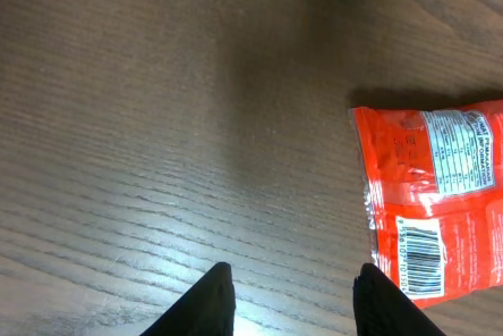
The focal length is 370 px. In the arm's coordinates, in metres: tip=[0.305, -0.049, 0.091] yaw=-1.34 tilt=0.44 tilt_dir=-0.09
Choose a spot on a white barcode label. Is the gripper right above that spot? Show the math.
White barcode label: at (420, 249)
Going straight down, the gripper lands at: (262, 208)
Gap right in the picture ≈ 0.077 m
Gap up in the picture ≈ -0.017 m
Picture right, in the arm's axes = (cos(yaw), sin(yaw)) = (cos(-1.34), sin(-1.34)) = (0.229, -0.973)
Picture up, in the arm's axes = (-sin(yaw), cos(yaw)) = (0.973, 0.229)
Move = gap right * picture right + gap up * picture up = 0.077 * (0.229, -0.973) + (-0.017) * (0.973, 0.229) = (0.001, -0.079) m
Goal = tip + move = (0.305, -0.049) + (0.001, -0.079) = (0.306, -0.128) m
Length of the move = sqrt(0.001^2 + (-0.079)^2) = 0.079 m
Lined up (within 0.02 m)? 0.079 >= 0.02, so no
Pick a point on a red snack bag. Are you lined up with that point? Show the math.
Red snack bag: at (501, 175)
Going straight down, the gripper lands at: (262, 208)
Gap right in the picture ≈ 0.115 m
Gap up in the picture ≈ 0.020 m
Picture right, in the arm's axes = (cos(yaw), sin(yaw)) = (cos(-1.34), sin(-1.34)) = (0.229, -0.973)
Picture up, in the arm's axes = (-sin(yaw), cos(yaw)) = (0.973, 0.229)
Move = gap right * picture right + gap up * picture up = 0.115 * (0.229, -0.973) + 0.020 * (0.973, 0.229) = (0.046, -0.107) m
Goal = tip + move = (0.305, -0.049) + (0.046, -0.107) = (0.351, -0.156) m
Length of the move = sqrt(0.046^2 + (-0.107)^2) = 0.116 m
Lined up (within 0.02 m)? 0.116 >= 0.02, so no
